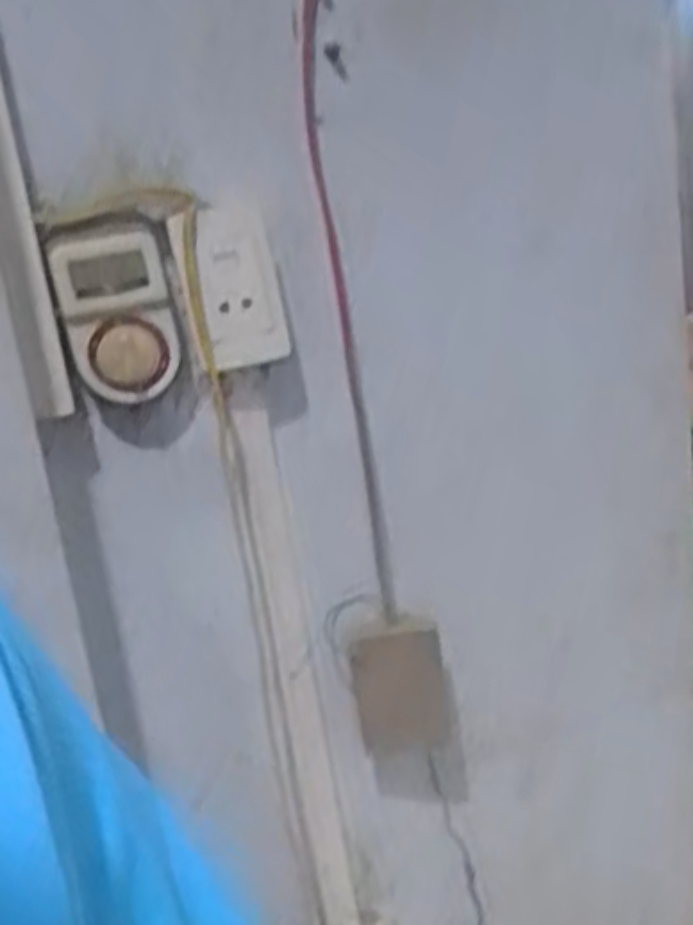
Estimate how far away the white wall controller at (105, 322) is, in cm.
80.4
